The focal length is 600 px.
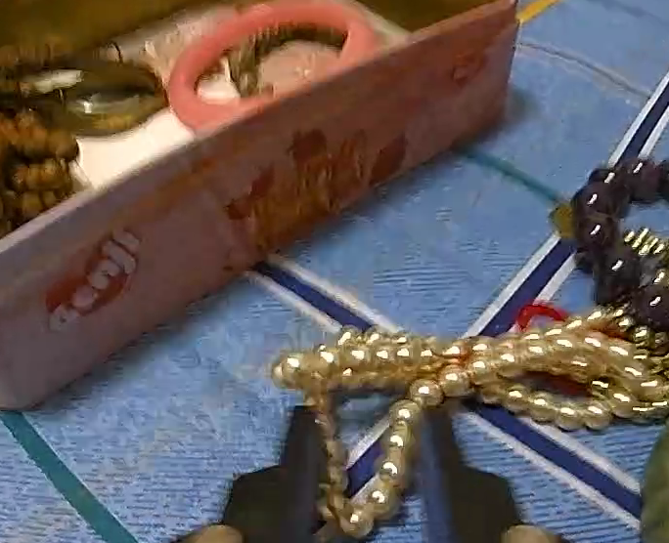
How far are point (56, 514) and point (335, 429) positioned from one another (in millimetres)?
67

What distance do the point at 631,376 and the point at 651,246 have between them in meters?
0.048

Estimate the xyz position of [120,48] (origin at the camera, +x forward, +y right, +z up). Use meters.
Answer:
(0.240, -0.095, 0.098)

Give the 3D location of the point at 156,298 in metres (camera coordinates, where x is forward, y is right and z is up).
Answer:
(0.145, -0.044, -0.007)

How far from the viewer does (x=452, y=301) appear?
15.4 centimetres

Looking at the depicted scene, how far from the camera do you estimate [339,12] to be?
0.701 feet

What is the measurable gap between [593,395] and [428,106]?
94 mm

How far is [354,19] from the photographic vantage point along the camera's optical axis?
8.23 inches

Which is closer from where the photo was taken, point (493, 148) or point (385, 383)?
point (385, 383)

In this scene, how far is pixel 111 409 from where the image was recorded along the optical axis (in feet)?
0.446

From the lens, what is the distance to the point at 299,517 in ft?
0.290

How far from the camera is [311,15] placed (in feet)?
0.729

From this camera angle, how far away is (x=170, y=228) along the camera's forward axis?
0.135m

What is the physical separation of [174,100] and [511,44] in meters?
0.119

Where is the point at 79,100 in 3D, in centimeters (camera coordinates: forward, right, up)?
(19.6, -9.2, 6.1)

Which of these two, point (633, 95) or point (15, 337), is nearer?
point (15, 337)

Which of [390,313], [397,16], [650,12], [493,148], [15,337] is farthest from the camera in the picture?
[650,12]

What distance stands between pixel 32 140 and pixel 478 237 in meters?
0.137

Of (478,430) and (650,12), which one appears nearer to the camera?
(478,430)

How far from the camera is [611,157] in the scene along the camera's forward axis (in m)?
0.189

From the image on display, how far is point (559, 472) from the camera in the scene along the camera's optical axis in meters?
0.123

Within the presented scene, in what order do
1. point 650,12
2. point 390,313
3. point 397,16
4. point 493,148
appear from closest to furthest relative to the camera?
point 390,313 < point 493,148 < point 397,16 < point 650,12

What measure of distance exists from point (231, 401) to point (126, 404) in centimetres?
2.6
